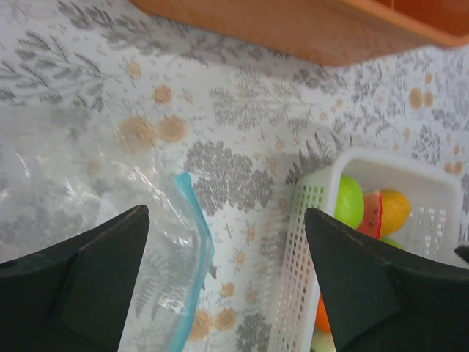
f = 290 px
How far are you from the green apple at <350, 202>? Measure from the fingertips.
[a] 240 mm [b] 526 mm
a
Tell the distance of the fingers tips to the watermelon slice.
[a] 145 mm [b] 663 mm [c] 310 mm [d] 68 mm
c
